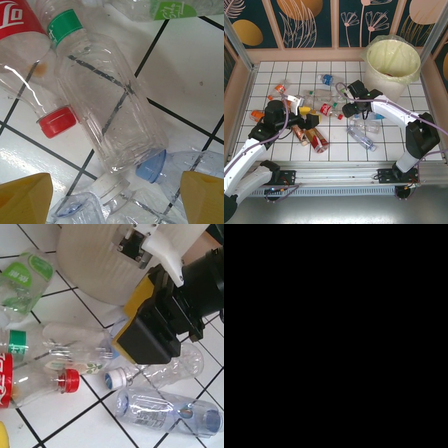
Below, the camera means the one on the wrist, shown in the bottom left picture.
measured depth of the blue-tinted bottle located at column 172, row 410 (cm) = 35
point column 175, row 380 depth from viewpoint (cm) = 45
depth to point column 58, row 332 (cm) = 37
